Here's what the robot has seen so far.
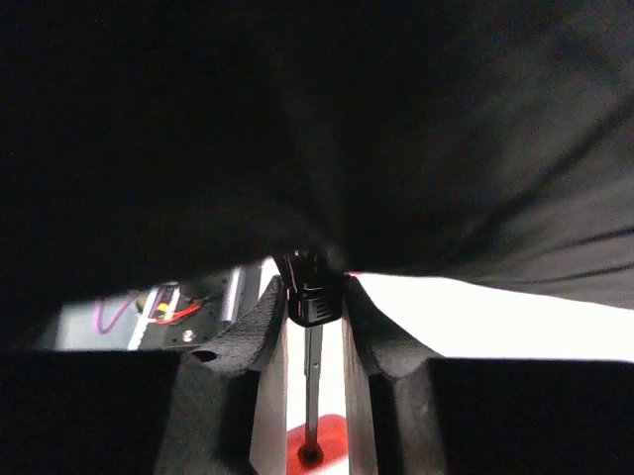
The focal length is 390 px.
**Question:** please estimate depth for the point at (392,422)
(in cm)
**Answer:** 5.6 centimetres.

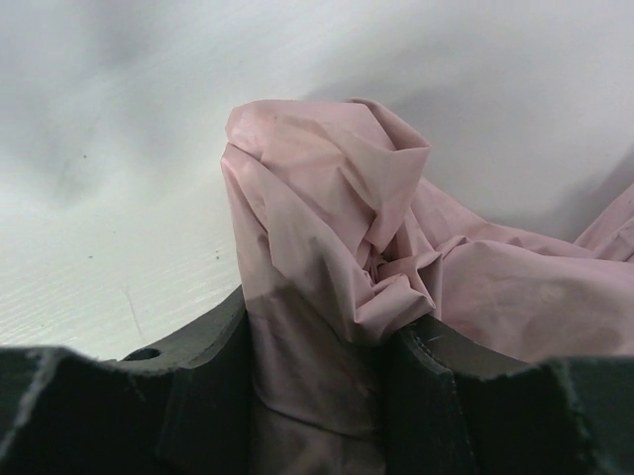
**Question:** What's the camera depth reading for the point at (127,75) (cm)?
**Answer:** 18.2 centimetres.

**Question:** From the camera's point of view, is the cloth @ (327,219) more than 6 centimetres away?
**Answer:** Yes.

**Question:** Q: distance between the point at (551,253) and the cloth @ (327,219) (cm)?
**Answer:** 9.2 centimetres.

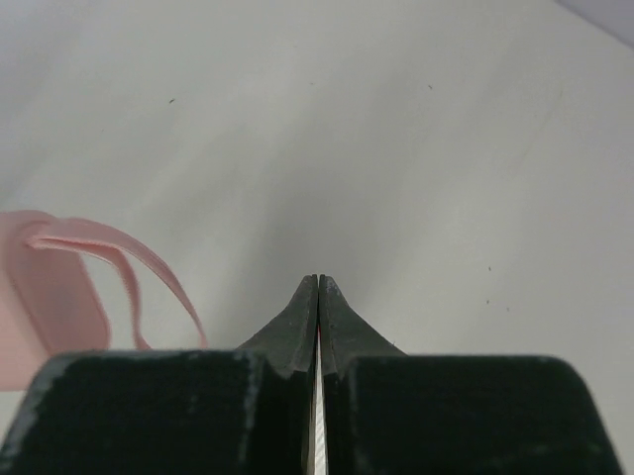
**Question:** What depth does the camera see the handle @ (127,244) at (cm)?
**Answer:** 34.4 centimetres.

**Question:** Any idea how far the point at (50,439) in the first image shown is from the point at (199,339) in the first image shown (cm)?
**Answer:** 51.0 centimetres.

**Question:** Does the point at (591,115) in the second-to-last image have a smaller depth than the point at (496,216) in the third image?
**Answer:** Yes.

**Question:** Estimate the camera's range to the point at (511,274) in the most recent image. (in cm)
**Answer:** 37.0 centimetres.

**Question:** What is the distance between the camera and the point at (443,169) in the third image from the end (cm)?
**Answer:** 15.9 centimetres.

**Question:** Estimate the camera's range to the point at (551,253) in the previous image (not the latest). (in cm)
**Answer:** 14.1 centimetres.

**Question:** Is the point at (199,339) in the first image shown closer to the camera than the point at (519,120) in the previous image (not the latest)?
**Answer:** No.

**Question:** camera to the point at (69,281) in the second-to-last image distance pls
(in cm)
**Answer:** 17.2 centimetres.

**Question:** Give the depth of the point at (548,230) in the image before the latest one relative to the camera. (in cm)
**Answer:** 15.8 centimetres.

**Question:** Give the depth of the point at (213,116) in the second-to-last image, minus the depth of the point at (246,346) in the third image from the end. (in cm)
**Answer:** 9.5 centimetres.

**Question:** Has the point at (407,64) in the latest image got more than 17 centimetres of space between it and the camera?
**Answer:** Yes.

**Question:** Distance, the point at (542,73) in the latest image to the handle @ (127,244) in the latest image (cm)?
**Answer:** 45.3 centimetres.

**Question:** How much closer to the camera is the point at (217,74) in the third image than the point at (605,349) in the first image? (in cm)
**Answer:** 5.8 centimetres.

